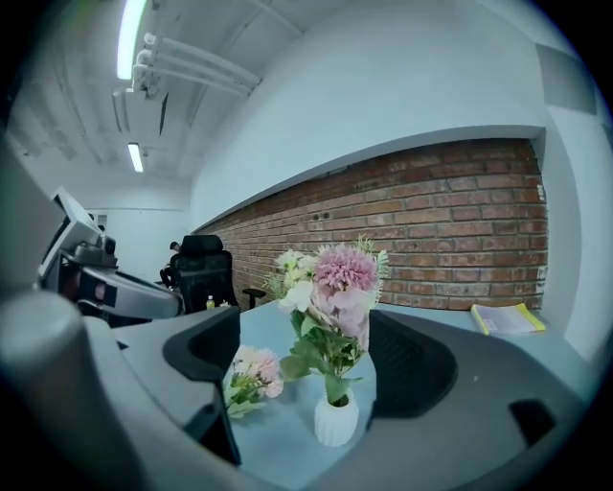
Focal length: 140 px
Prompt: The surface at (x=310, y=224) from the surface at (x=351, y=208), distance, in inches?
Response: 10.5 in

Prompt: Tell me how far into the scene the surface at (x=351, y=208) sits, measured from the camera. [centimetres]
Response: 69.6 cm

